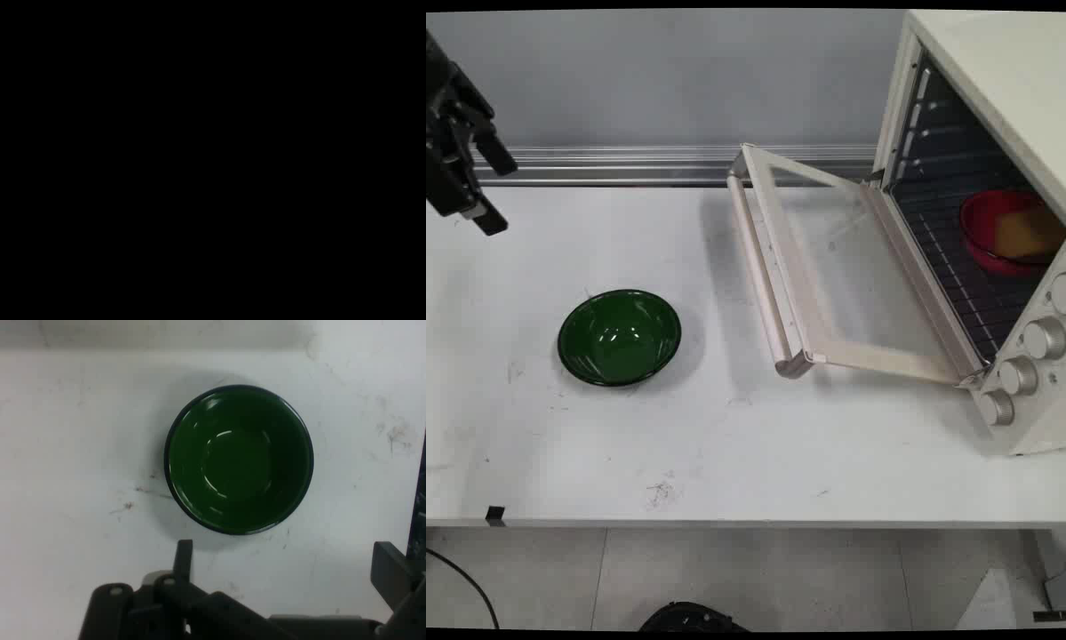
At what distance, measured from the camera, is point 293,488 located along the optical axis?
443 mm

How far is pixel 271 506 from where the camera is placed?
1.482 ft

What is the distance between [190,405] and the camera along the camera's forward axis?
418mm

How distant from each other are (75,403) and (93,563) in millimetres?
189

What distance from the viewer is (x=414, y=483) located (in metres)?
0.487

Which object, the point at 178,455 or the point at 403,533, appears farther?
the point at 403,533

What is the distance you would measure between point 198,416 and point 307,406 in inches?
5.59

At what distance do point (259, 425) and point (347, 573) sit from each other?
0.675 ft

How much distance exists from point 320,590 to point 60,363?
40.7 centimetres

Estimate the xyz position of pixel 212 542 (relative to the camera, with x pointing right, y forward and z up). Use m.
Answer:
(-0.002, 0.480, -0.075)

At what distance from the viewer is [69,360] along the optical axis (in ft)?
1.572

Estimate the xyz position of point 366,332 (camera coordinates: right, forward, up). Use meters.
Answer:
(0.184, 0.488, 0.177)

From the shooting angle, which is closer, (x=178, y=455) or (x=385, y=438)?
(x=178, y=455)

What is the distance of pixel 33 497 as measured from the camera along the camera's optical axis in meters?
0.476

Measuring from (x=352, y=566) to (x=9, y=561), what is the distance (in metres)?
0.404

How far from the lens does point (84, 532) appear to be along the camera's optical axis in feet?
1.564

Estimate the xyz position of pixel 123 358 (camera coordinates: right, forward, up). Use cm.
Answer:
(-10.7, 48.1, 14.3)

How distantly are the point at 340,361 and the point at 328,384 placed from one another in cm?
3.2

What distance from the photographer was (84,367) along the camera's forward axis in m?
0.480

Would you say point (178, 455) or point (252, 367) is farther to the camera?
point (252, 367)

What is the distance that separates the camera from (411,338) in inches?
19.25
